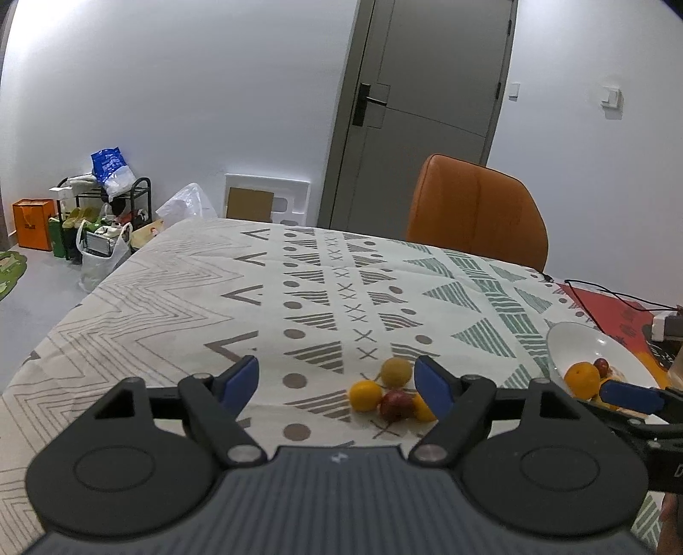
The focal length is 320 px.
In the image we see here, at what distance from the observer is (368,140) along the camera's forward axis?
1.53m

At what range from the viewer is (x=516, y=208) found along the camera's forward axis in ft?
2.61

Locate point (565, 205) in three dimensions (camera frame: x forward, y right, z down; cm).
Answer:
(101.3, 91.3, -32.0)

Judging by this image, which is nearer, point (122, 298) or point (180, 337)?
point (180, 337)

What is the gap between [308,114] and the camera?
1.45m

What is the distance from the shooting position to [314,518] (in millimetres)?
42

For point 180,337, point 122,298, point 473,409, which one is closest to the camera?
point 473,409

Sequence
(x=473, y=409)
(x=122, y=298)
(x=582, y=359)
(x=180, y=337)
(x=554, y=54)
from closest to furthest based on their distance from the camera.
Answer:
(x=473, y=409) → (x=180, y=337) → (x=122, y=298) → (x=582, y=359) → (x=554, y=54)

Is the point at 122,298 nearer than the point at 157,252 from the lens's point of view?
Yes

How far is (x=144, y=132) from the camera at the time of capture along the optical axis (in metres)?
1.38

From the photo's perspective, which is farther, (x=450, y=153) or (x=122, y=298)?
(x=450, y=153)

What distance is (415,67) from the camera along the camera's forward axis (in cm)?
133.9

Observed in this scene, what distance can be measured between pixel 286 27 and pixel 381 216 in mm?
1179

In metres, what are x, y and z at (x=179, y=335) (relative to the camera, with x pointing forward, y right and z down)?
(0.245, -0.136, 0.043)

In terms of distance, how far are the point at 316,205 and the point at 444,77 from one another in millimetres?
1019

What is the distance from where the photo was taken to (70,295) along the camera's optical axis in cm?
123.2

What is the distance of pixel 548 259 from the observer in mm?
1112

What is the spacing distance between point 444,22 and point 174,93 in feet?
4.91

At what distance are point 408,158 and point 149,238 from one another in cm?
144.9

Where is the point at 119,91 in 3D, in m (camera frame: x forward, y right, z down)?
(1.212, -1.238, -1.095)

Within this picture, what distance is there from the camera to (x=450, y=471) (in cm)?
5.4

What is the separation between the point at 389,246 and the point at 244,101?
1.36 m

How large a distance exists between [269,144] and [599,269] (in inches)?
62.64
